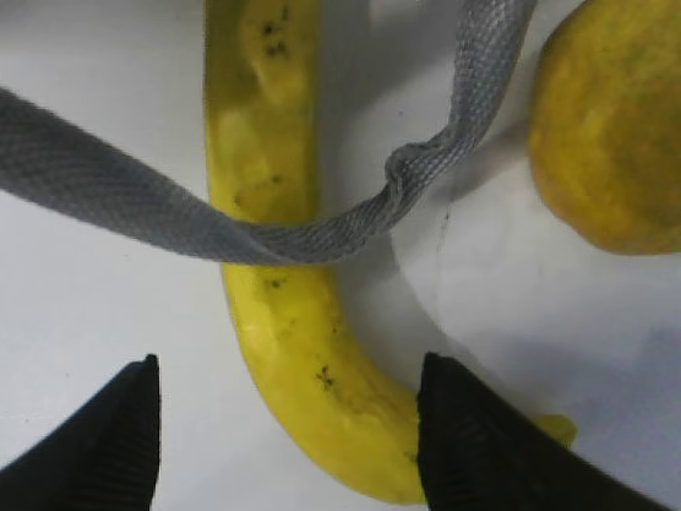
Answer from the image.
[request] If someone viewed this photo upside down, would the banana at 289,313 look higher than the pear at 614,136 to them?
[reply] yes
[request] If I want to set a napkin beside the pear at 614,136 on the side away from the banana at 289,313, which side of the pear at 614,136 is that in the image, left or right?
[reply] right
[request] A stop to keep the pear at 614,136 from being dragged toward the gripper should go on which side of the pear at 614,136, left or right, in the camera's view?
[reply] left
